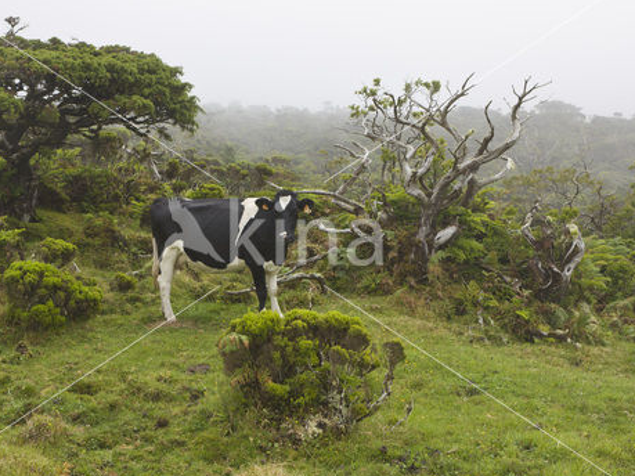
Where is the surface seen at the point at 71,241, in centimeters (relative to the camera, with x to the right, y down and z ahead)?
(-790, 11, 1443)

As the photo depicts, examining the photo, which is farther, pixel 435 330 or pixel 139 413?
pixel 435 330

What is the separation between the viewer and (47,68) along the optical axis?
12.4 meters

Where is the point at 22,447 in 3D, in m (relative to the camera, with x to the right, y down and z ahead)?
(-3.60, 2.57, 5.47)

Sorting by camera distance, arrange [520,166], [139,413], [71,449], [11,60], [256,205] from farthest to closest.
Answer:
[520,166] → [11,60] → [256,205] → [139,413] → [71,449]

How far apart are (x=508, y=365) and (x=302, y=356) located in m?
5.46

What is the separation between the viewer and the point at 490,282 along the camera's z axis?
555 inches

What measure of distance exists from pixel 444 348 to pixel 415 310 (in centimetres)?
211

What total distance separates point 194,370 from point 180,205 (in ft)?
13.2

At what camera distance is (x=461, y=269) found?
48.7ft

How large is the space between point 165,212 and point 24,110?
681 cm

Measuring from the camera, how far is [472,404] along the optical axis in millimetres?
8102

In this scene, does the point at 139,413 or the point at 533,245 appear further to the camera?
the point at 533,245

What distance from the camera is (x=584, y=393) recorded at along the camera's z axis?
8.89 metres

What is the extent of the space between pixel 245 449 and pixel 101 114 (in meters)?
11.9

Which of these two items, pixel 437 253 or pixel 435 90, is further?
pixel 435 90

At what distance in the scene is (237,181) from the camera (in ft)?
80.0

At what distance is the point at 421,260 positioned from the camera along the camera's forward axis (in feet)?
47.4

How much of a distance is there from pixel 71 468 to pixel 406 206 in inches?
497

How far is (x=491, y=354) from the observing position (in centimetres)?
1082

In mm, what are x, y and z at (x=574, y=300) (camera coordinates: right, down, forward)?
(7255, 1786, 14177)

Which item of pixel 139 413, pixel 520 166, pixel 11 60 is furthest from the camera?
pixel 520 166

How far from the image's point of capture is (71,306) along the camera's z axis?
1001cm
